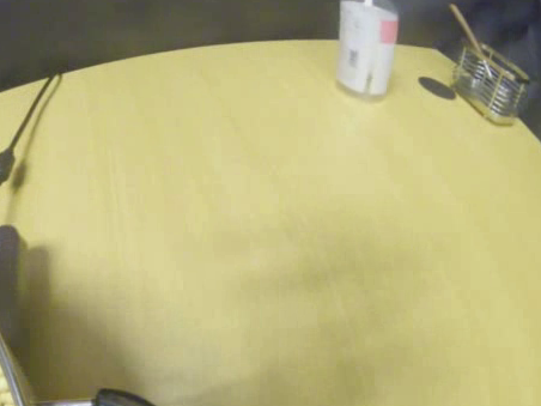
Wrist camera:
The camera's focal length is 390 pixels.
I wonder if the spot at (32, 363) is further away from the camera than the spot at (309, 24).
No
From the camera's point of view, is the spot at (237, 404) or the spot at (103, 20) farther away?
spot at (103, 20)
depth from camera for the spot at (96, 359)
Measure in mm. Just the number.
219
How much distance separates the camera from the spot at (42, 353)? Measure in mm. Just the number.
214
